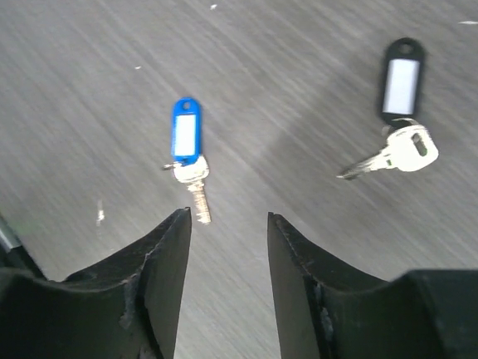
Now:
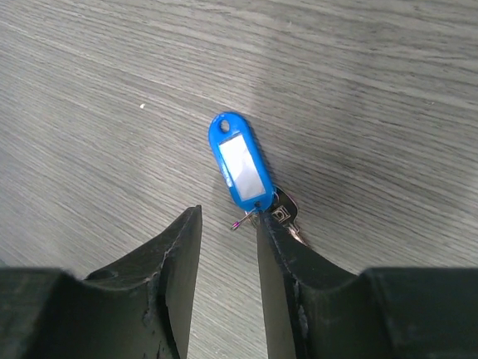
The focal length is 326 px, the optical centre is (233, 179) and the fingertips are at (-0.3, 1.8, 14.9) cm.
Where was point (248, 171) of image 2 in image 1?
[188, 139]
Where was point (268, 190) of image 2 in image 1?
[195, 154]
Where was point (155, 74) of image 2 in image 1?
[157, 53]
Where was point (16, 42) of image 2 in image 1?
out of view
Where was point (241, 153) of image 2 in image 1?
[189, 126]
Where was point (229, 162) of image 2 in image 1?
[178, 129]
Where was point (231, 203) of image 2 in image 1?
[168, 154]
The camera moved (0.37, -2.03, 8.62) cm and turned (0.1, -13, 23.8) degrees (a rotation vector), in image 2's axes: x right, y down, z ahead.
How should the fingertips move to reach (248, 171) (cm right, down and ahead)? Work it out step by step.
Same point in image 1: (188, 139)
Lens distortion: small
Without the rotation = (188, 139) rotated by (-0.1, 13, -23.8) degrees = (248, 146)
Shift in y = 146 - 171 = -25 px
Pixels from centre = 146 - 179 = -33 px
Depth = (focal length * move down - pixels from centre * move ahead) / shift = (326 * (-2.03) - (-33) * 8.62) / (-25) = (-661.78 - (-284.46)) / (-25) = -377.32 / (-25) = 15.1 cm
Right of the camera = (x - centre x) * depth / focal length = (248 - 233) * 15.1 / 326 = 0.7 cm
Down from the camera = (y - centre y) * depth / focal length = (171 - 179) * 15.1 / 326 = -0.4 cm
Offset = (right, down, depth) - fingertips = (0.7, -0.4, 15.1) - (-0.3, 1.8, 14.9) = (1.0, -2.2, 0.2) cm
Is that point where the fingertips would close? no
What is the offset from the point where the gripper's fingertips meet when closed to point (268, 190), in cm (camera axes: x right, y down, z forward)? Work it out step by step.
Same point in image 1: (195, 154)
Lens distortion: small
Without the rotation = (195, 154) rotated by (-0.1, 13, -23.8) degrees = (260, 157)
Shift in y = 157 - 190 = -33 px
Pixels from centre = 157 - 179 = -22 px
Depth = (focal length * move down - pixels from centre * move ahead) / shift = (326 * (-2.03) - (-22) * 8.62) / (-33) = (-661.78 - (-189.64)) / (-33) = -472.14 / (-33) = 14.3 cm
Right of the camera = (x - centre x) * depth / focal length = (268 - 233) * 14.3 / 326 = 1.5 cm
Down from the camera = (y - centre y) * depth / focal length = (190 - 179) * 14.3 / 326 = 0.5 cm
Offset = (right, down, depth) - fingertips = (1.5, 0.5, 14.3) - (-0.3, 1.8, 14.9) = (1.8, -1.3, -0.6) cm
Is that point where the fingertips would close? maybe
